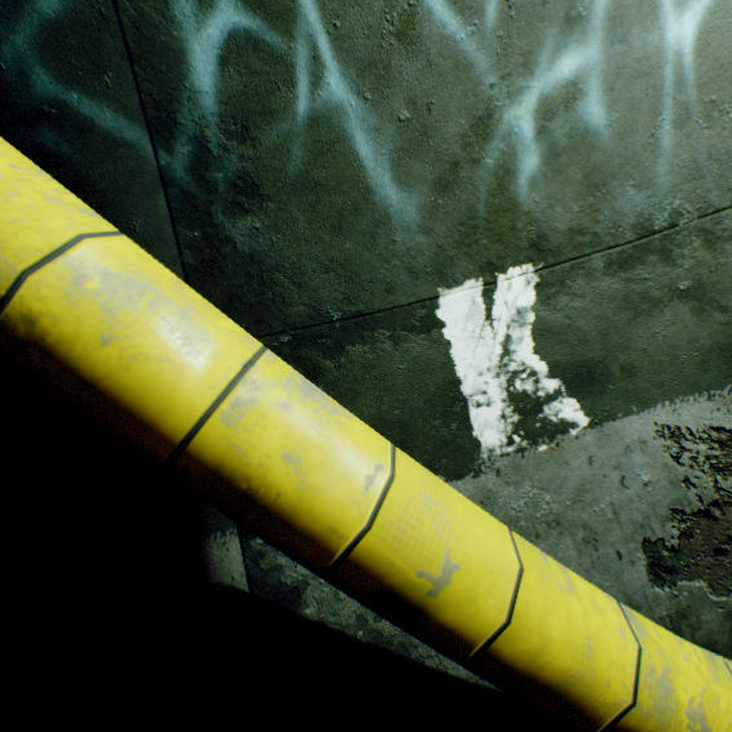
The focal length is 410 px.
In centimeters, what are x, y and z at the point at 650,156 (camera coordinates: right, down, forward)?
(153, -113, 221)

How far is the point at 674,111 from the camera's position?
213cm

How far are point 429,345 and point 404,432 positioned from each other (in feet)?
1.64

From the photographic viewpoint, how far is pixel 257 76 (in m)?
1.83

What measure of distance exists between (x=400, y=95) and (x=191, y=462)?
6.46ft

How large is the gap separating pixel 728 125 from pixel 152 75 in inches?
111

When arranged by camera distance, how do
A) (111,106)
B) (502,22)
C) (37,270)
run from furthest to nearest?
(502,22)
(111,106)
(37,270)

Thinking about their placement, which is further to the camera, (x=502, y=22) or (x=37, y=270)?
(x=502, y=22)

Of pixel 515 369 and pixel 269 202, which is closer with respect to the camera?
pixel 269 202

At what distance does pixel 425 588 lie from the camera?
110 centimetres

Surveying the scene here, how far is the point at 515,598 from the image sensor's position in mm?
1168

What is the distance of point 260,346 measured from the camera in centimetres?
115

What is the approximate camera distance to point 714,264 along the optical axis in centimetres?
224

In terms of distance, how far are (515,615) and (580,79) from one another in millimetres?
2448

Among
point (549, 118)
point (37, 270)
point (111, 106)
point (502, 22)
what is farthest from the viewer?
point (549, 118)

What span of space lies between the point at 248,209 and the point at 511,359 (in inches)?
63.6

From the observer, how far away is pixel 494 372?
2.31 metres

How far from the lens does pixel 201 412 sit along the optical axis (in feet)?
3.14

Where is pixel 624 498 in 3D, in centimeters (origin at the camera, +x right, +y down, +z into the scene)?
(135, 69, 219)

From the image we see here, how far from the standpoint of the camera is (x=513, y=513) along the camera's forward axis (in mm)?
2182

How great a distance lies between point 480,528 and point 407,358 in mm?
1177

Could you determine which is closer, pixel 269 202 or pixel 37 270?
pixel 37 270

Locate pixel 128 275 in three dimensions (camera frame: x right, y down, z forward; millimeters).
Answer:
(-564, -214, 963)
